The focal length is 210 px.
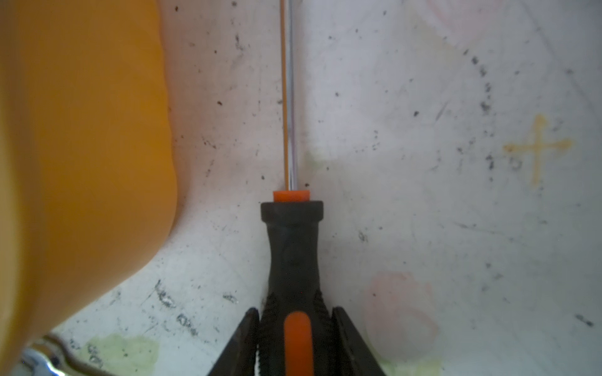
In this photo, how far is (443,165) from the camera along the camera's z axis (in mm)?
89

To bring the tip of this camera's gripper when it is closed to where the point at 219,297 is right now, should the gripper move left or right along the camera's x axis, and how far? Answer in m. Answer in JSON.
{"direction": "left", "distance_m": 0.035}

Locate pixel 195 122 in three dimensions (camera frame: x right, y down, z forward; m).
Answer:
(-0.045, -0.031, 0.095)

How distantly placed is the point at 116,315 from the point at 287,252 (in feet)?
0.326

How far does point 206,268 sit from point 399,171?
0.319 feet

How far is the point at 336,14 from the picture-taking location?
0.286 feet

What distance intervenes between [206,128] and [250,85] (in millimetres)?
27

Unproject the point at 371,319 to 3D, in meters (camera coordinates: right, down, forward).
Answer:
(0.035, 0.053, 0.097)

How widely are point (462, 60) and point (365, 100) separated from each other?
40 mm

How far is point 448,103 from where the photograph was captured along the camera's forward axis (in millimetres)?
87

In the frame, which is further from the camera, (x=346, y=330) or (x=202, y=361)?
(x=202, y=361)

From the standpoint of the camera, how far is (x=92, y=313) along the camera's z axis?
0.107m

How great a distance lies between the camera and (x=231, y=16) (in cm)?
9.0

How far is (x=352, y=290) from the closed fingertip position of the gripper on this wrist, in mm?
29

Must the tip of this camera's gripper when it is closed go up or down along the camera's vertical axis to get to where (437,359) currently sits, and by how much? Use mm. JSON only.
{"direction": "down", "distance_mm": 20}

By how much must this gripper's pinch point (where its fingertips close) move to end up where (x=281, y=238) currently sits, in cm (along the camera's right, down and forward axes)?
(-0.5, -3.5, -1.5)

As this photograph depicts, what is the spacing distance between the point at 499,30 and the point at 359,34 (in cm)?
5.5

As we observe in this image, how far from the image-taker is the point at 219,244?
99 millimetres

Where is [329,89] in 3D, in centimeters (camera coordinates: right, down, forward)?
(1.4, -4.3, 9.0)

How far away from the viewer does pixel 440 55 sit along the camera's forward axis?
8.6cm

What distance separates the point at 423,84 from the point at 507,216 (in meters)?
0.063

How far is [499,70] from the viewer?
0.085 meters

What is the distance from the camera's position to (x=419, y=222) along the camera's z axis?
92mm

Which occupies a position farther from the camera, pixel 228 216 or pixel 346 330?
pixel 228 216
